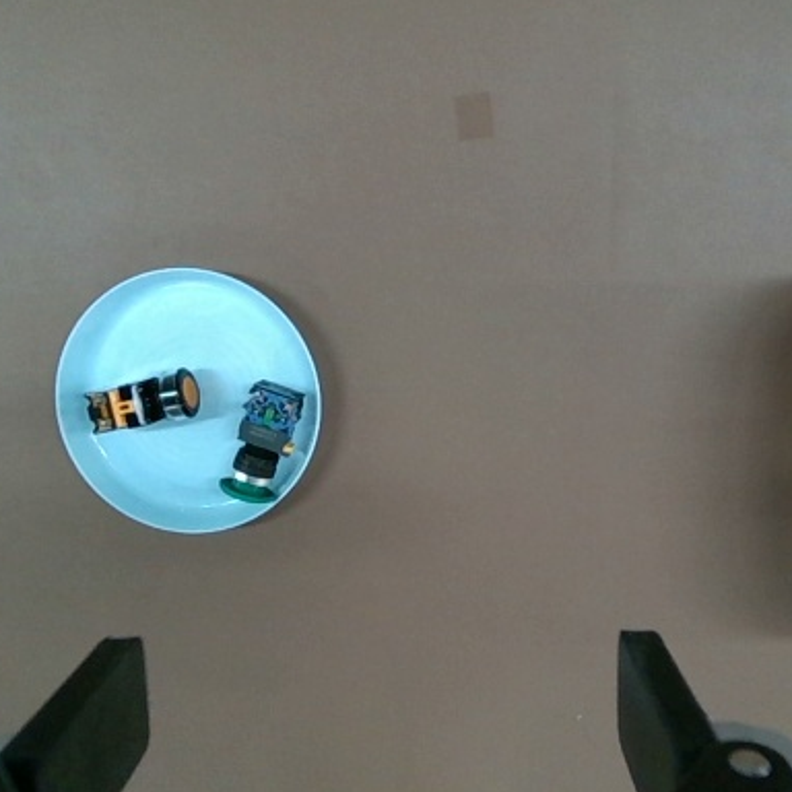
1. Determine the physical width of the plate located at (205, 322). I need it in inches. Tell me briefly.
7.2 inches or so.
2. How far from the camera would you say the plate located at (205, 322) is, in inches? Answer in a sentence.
The camera is 21.9 inches from the plate located at (205, 322).
